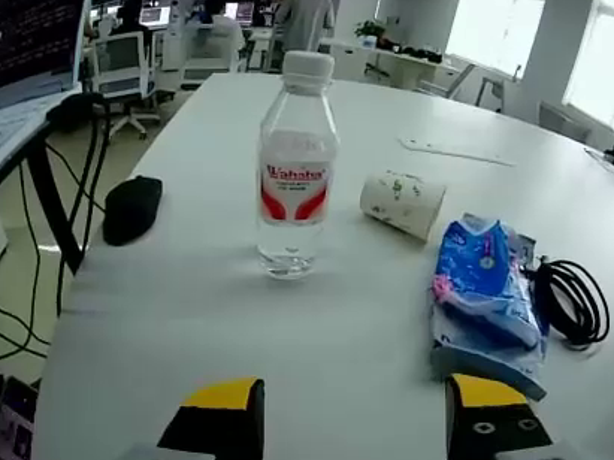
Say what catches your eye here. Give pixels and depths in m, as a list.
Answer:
- bottle [295, 169]: 0.200 m

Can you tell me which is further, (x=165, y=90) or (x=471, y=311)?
(x=165, y=90)

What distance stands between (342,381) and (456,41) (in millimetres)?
5113

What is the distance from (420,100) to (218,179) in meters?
0.806

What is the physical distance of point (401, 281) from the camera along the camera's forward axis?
27.8 cm

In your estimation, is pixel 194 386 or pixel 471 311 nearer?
pixel 194 386

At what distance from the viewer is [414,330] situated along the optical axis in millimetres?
235

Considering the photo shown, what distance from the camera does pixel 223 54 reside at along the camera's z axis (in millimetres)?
2233

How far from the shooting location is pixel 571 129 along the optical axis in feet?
5.911

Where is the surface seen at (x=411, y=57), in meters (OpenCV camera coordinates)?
(1.081, -1.929, 2.979)

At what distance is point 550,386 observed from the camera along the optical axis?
0.185 metres

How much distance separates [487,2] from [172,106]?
13.844ft

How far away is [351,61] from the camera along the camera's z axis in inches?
116.43

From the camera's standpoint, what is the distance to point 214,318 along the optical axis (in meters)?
0.232

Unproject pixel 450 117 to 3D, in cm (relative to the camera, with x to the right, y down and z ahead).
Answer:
(40.9, -33.8, 81.6)

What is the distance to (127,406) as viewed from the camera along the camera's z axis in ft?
0.542

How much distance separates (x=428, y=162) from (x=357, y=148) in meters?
0.126

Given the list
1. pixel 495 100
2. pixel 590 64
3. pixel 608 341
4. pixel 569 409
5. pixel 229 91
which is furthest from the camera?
pixel 495 100
